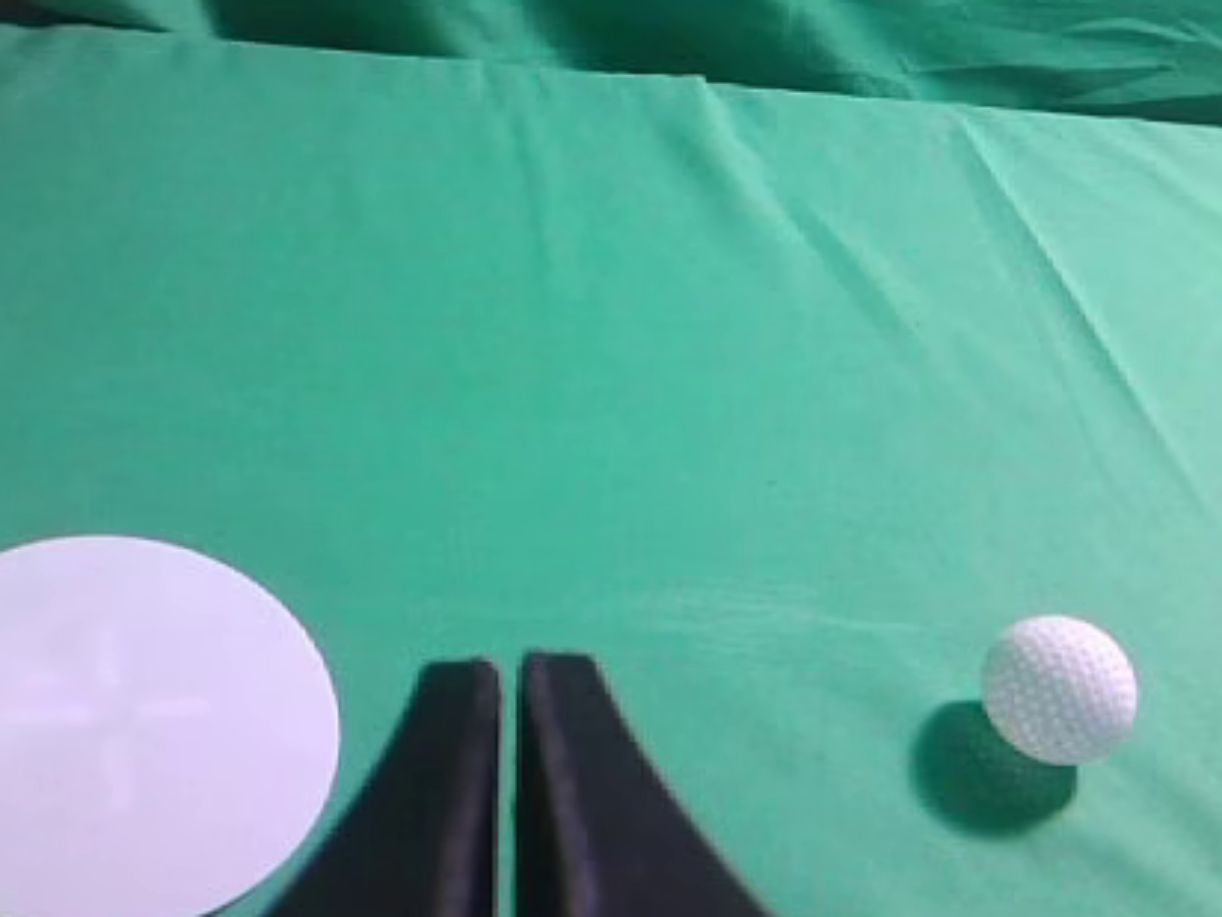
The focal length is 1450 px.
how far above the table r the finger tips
21.6 cm.

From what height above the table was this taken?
31.4 cm.

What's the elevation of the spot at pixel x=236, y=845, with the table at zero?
0.0 cm.

